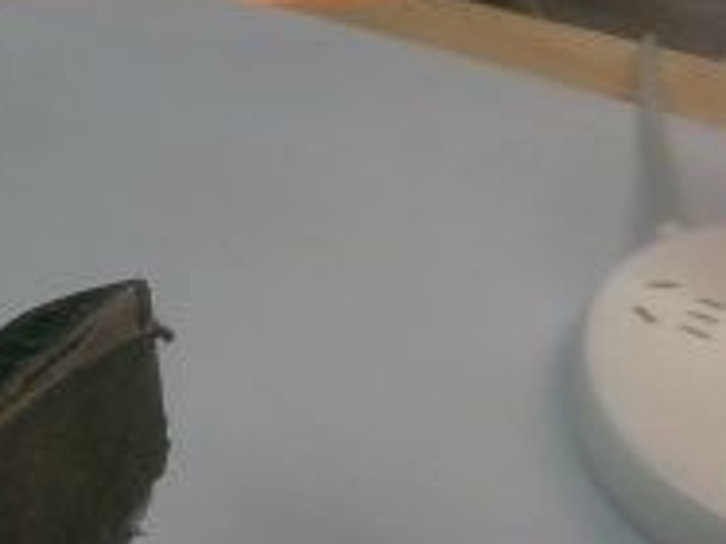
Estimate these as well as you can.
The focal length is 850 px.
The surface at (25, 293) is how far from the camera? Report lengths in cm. 29.9cm
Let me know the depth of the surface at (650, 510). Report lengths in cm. 19.5cm
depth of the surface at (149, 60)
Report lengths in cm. 42.2cm
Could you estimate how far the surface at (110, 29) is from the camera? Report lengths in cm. 44.9cm
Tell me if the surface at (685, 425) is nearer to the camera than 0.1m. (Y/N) N
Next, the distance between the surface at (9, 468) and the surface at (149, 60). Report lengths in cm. 37.9cm
